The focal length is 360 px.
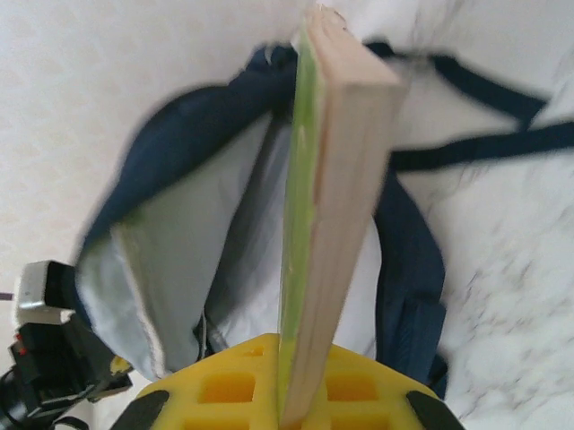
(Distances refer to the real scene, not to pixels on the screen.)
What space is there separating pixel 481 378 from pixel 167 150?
0.276m

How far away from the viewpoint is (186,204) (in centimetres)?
26.2

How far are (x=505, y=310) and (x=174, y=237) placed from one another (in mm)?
244

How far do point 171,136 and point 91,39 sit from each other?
300 mm

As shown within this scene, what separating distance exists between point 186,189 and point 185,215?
1.9cm

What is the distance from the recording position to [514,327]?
9.73 inches

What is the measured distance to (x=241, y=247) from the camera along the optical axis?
0.427m

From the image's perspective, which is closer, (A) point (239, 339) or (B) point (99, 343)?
(B) point (99, 343)

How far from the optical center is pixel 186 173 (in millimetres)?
251

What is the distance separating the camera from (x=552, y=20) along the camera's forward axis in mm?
263

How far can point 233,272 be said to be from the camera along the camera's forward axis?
16.77 inches

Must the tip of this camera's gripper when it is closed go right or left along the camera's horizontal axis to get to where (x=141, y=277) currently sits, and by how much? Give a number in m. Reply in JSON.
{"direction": "left", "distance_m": 0.095}

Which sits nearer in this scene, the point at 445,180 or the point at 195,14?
the point at 445,180

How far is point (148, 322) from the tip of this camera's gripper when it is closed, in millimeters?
169

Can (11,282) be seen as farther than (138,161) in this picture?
Yes

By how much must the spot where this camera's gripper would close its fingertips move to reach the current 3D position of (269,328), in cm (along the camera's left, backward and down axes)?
(1.9, -28.5, 8.3)

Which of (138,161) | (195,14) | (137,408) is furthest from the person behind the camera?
(195,14)

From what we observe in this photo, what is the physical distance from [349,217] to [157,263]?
223 mm

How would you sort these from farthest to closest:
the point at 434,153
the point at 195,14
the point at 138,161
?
the point at 195,14 → the point at 434,153 → the point at 138,161

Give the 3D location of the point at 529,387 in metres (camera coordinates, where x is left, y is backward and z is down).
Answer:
(-0.162, -0.235, 0.114)

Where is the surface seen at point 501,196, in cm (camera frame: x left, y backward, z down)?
(-16.3, -26.7, -1.6)

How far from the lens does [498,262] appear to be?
0.262 m

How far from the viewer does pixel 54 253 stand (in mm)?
614

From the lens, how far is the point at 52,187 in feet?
1.748

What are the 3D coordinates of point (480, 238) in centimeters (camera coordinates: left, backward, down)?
(-15.0, -27.4, 1.6)

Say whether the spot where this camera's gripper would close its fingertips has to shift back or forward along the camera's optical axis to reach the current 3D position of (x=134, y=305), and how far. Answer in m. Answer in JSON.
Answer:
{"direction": "forward", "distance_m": 0.133}

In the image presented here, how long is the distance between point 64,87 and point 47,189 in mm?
167
